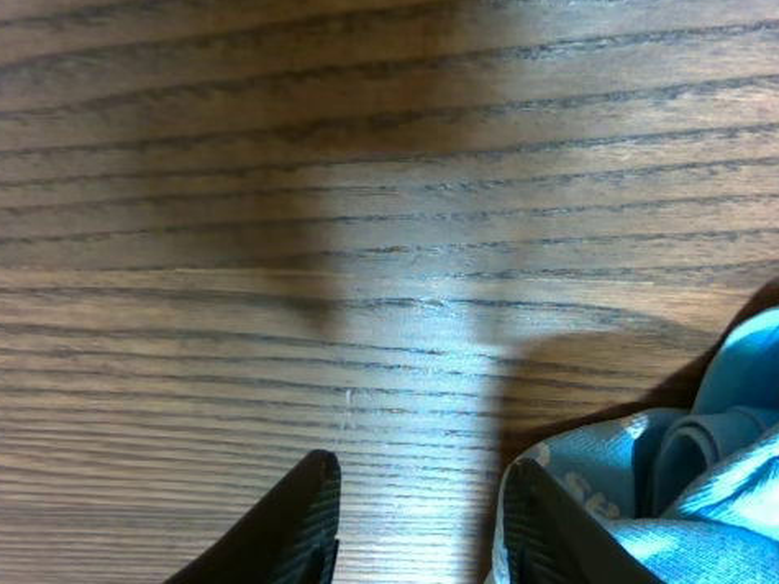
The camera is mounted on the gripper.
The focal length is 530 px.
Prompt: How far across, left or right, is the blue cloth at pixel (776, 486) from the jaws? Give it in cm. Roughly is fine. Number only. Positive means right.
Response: 7

